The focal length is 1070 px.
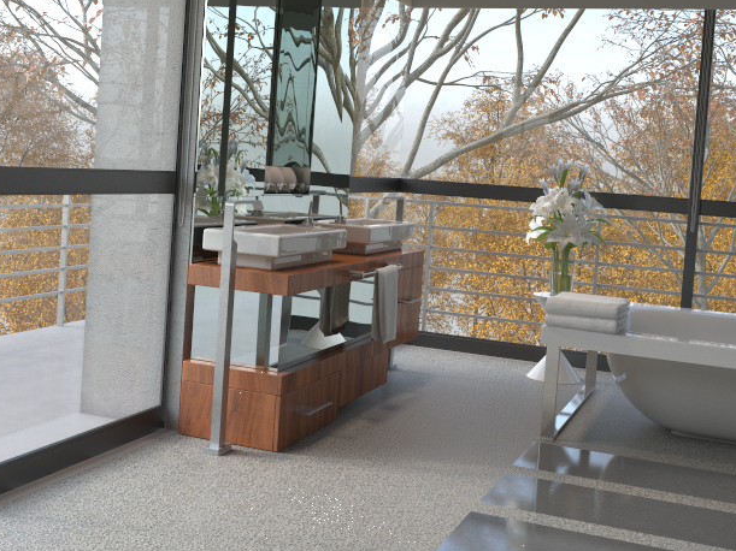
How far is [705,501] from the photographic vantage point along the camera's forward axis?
4112 millimetres

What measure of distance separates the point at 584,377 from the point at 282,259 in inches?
105

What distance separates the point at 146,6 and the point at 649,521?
487cm

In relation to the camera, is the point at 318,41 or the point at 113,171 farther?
the point at 318,41

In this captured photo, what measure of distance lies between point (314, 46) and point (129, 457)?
238 cm

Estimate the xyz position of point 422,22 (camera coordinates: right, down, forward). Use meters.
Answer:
(1.05, -4.93, 20.63)

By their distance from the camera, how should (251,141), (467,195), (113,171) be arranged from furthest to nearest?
(467,195) → (251,141) → (113,171)

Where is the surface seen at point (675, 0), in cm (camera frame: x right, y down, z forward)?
(179, -161, 627)

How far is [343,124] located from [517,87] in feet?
43.0

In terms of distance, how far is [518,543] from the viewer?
3.48 m

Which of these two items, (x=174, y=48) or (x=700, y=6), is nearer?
(x=700, y=6)

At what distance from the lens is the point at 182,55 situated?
4.30 meters

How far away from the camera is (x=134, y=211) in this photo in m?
6.62

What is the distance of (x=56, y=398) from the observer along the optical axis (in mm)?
6681

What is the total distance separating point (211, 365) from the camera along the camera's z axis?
4.34 m

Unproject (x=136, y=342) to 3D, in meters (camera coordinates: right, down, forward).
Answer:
(-1.41, 0.41, 6.48)

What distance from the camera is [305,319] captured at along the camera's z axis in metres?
4.53

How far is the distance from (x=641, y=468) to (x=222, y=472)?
173 cm

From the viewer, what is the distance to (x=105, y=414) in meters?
6.44

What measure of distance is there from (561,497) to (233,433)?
1298mm

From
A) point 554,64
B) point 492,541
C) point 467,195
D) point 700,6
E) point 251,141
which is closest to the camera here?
point 492,541

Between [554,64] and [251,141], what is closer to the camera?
[251,141]

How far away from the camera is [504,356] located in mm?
6827
